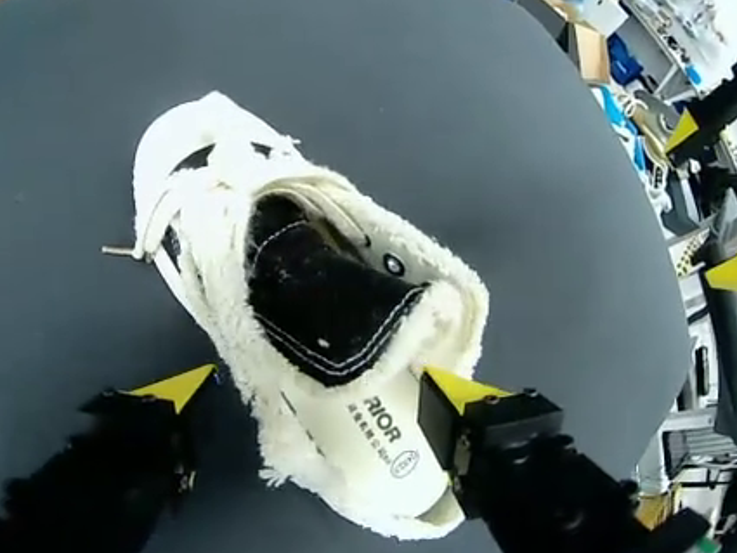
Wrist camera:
Q1. distance from camera to the spot at (448, 0)? Roughly is fine. Use a full sentence.
A1. From the look of it, the spot at (448, 0) is 381 mm from the camera.

Q2. Please tell me the depth of the shoe at (319, 337) as seen from the camera. Roughly is fine. Use a full sentence.
A2. The picture puts the shoe at (319, 337) at a depth of 98 mm.

Q3. Give the 3D distance separating the spot at (448, 0) and the shoe at (319, 337). Roughly is fine. Use a full sentence.
A3. In the real scene, the spot at (448, 0) and the shoe at (319, 337) are separated by 492 mm, point to point.

Q4. For this image, determine the depth of the spot at (578, 208). Roughly is fine. Use a full sentence.
A4. The spot at (578, 208) lies at roughly 333 mm from the camera.

Q5. Depth of the spot at (228, 221) from the viewer? Roughly is fine. Use a full sentence.
A5. Measured from the camera, the spot at (228, 221) is 117 mm away.

Q6. distance the spot at (361, 311) and the spot at (567, 149)
Roughly is fine. Use a full sentence.
A6. The distance separating the spot at (361, 311) and the spot at (567, 149) is roughly 385 mm.

Q7. distance camera the spot at (361, 311)
Roughly is fine. Use a full sentence.
A7. Relative to the camera, the spot at (361, 311) sits at a depth of 97 mm.

